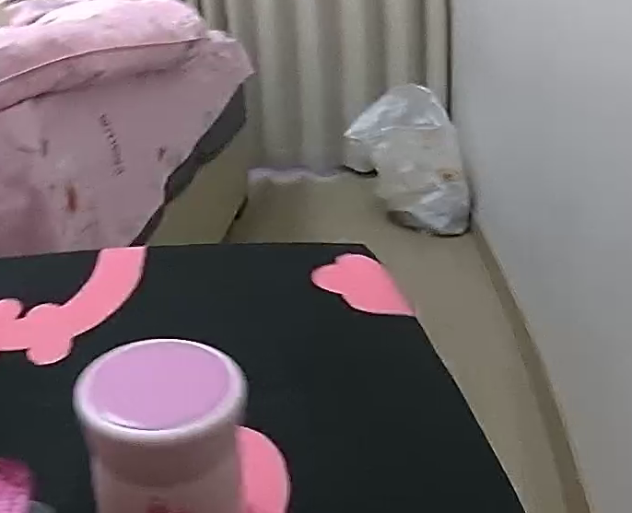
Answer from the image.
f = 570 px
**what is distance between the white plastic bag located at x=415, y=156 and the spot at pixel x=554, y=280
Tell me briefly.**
Somewhere around 2.3 feet.

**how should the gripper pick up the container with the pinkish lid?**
Grip it around the sides of its body below the lid and keep it upright as you lift.

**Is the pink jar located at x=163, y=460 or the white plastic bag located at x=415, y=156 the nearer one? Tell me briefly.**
It looks like the pink jar is nearer.

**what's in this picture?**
A bedroom corner seen over a black tabletop with pink shapes on it, with a pink-lidded container in front, a bed with pink bedding at left, and a plastic bag on the floor by the curtain.

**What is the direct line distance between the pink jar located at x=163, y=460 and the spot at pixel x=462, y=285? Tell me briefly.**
I'd say 4.4 feet.

